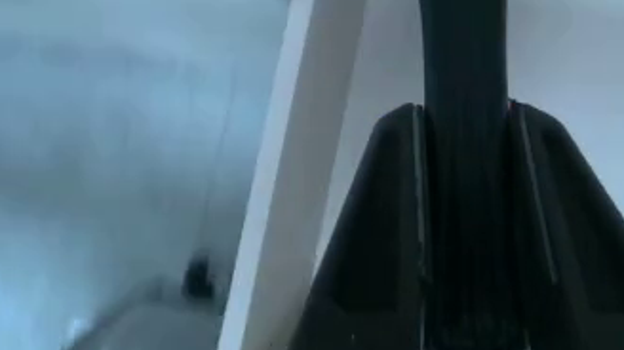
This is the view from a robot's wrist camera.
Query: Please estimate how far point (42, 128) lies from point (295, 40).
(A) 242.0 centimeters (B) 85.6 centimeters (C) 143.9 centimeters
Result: B
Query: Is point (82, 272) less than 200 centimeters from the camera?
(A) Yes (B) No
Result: A
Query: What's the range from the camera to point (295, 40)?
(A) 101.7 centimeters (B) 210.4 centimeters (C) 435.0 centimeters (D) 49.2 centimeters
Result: D
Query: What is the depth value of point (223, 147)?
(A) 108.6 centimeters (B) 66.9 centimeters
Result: A
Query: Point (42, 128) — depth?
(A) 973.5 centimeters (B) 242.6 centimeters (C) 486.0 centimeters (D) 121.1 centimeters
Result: D
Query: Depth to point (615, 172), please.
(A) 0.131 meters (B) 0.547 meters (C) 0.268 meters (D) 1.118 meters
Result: B
